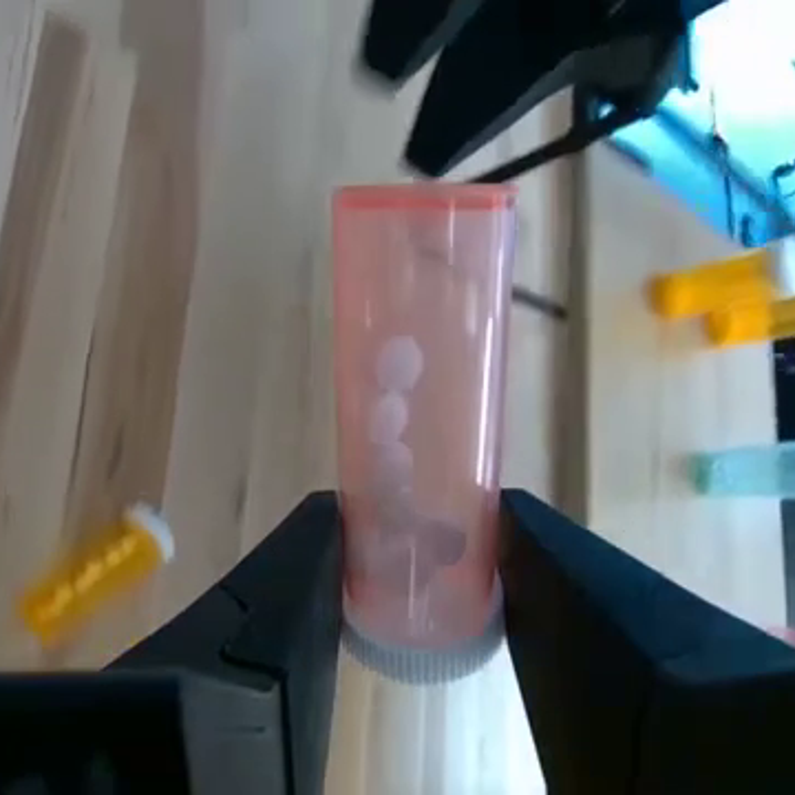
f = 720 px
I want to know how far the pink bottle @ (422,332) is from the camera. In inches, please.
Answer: The pink bottle @ (422,332) is at a depth of 3.7 inches.
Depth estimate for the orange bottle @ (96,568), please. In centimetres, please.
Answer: From where the picture was taken, the orange bottle @ (96,568) is about 30.1 centimetres away.
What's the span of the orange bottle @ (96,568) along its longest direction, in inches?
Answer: Taking its longest dimension, the orange bottle @ (96,568) measures about 2.7 inches.
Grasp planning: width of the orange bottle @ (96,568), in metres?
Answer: The estimated width of the orange bottle @ (96,568) is 0.028 metres.
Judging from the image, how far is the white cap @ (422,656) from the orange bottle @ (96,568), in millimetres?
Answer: Going straight from the white cap @ (422,656) to the orange bottle @ (96,568) covers 240 millimetres.
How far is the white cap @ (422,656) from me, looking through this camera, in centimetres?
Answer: Measured from the camera, the white cap @ (422,656) is 9.6 centimetres away.
